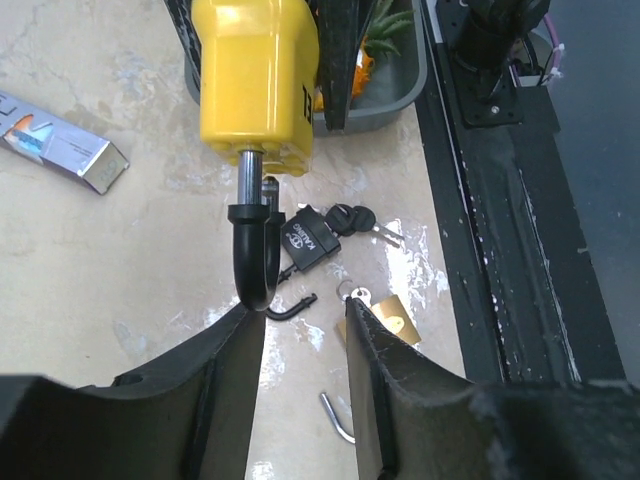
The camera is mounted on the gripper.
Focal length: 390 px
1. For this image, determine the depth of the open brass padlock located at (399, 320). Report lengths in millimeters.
371 mm
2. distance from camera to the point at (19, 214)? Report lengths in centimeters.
41.3 cm
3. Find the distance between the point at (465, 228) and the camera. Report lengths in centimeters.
42.3 cm
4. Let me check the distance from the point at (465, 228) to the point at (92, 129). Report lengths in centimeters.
43.9 cm
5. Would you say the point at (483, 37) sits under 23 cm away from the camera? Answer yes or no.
no
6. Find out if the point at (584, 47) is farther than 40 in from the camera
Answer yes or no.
no
